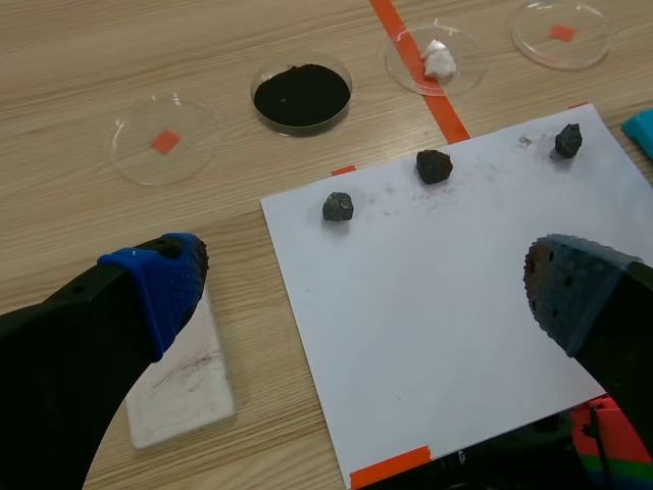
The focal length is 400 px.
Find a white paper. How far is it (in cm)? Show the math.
Position in the image: (430, 352)
Opposite edges: (450, 176), (524, 424)
Size in pixels = √((524 - 450)² + (424 - 176)²) = 259 px
True size ≈ 18.4 cm
Distance from the camera = focal length · true size / size in pixels = 400 · 18.4 / 259 = 28.4 cm
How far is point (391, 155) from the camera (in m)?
0.331
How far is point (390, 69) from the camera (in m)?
0.371
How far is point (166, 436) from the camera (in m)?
0.234
